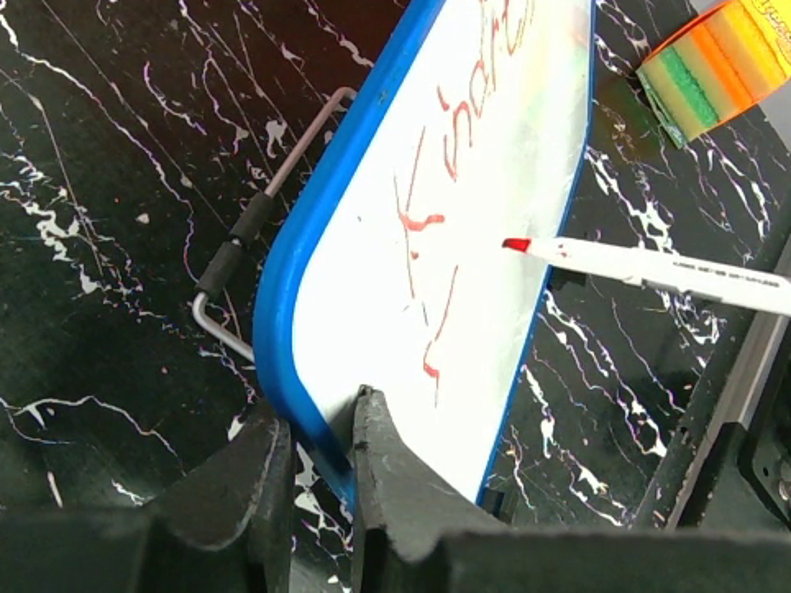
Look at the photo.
**Which way should the end effector shift to line up with the whiteboard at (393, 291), left or right?**
Right

**How far is the whiteboard in front of your fingers, counting only the direction they point?**
About 0.8 inches

